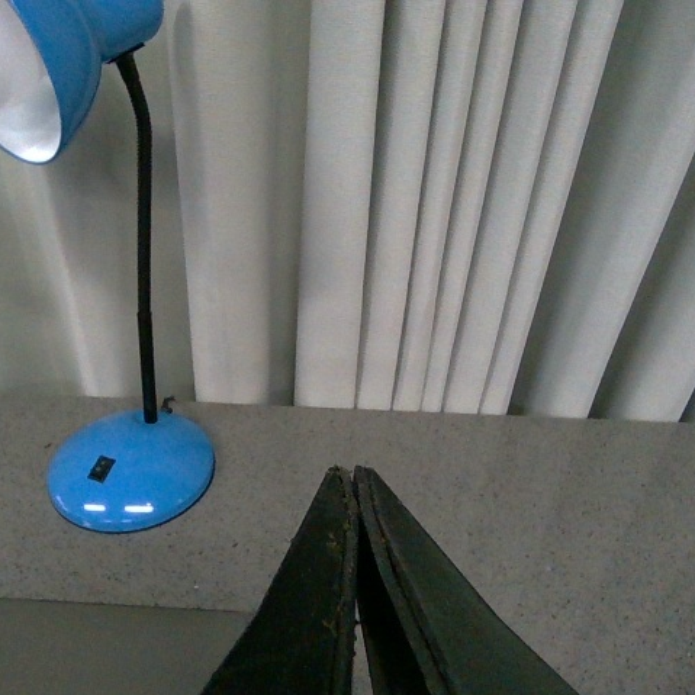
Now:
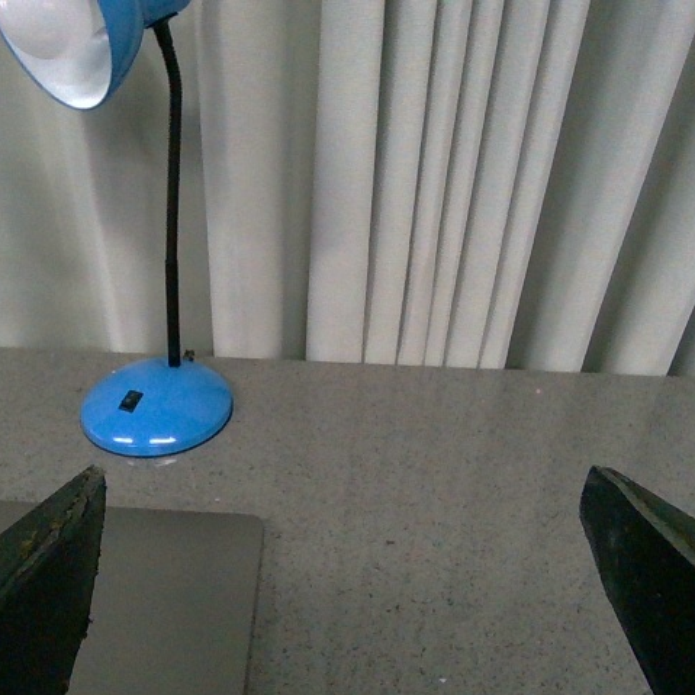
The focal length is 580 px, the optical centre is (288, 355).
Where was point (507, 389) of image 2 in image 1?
[510, 441]
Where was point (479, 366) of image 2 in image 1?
[480, 412]
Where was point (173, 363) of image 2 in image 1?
[149, 418]
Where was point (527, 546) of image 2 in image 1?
[537, 644]
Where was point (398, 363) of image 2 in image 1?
[393, 408]
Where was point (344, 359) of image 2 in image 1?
[336, 404]
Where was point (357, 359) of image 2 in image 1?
[350, 404]
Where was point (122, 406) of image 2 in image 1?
[92, 476]
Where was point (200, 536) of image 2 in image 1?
[176, 639]
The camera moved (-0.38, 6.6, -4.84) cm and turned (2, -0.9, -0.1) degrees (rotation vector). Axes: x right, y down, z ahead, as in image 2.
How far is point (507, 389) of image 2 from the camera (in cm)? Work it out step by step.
In image 1: (510, 441)
Lens distortion: small
Without the rotation = (510, 441) rotated by (-2, 0.9, 0.1) degrees = (522, 463)
Shift in y = 463 - 389 = 74 px
Pixels from centre = 463 - 355 = 108 px
Depth = (focal length · move down - pixels from centre · move ahead) / shift = (580 · 6.6 - 108 · (-4.84)) / 74 = (3828 - (-522.72)) / 74 = 4350.72 / 74 = 58.8 cm
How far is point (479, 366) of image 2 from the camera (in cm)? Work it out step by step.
In image 1: (480, 412)
Lens distortion: small
Without the rotation = (480, 412) rotated by (-2, 0.9, 0.1) degrees = (491, 433)
Shift in y = 433 - 366 = 67 px
Pixels from centre = 433 - 355 = 78 px
Depth = (focal length · move down - pixels from centre · move ahead) / shift = (580 · 6.6 - 78 · (-4.84)) / 67 = (3828 - (-377.52)) / 67 = 4205.52 / 67 = 62.8 cm
